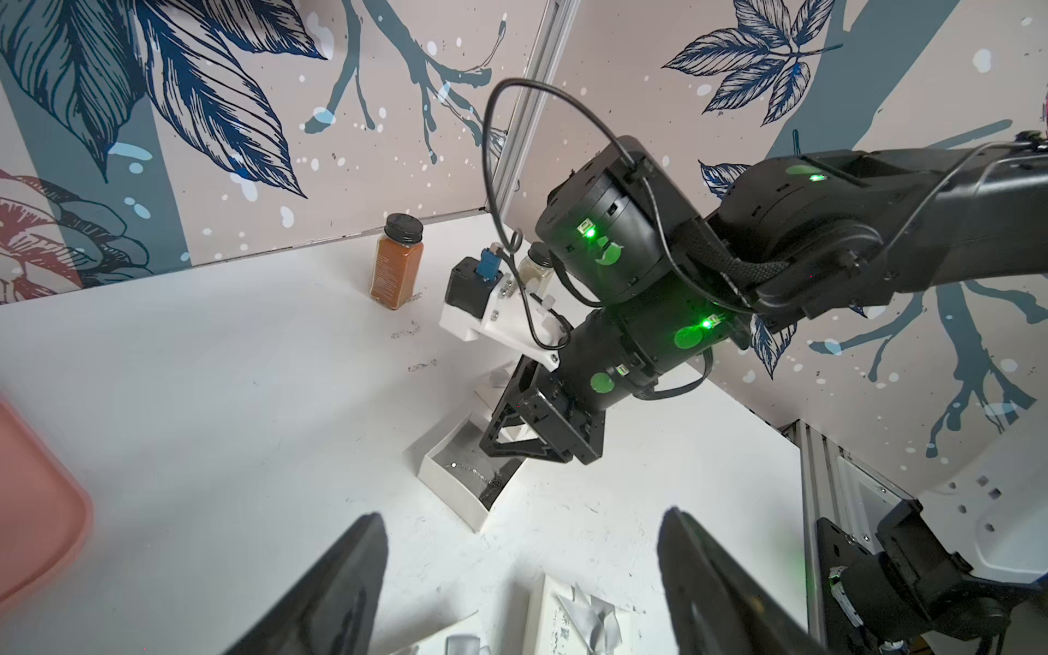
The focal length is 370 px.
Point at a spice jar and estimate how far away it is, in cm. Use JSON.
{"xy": [398, 253], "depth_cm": 42.9}
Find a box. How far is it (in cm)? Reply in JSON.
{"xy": [551, 635], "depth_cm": 25.0}
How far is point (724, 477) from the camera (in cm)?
48.3
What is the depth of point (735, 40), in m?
0.543
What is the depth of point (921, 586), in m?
0.327
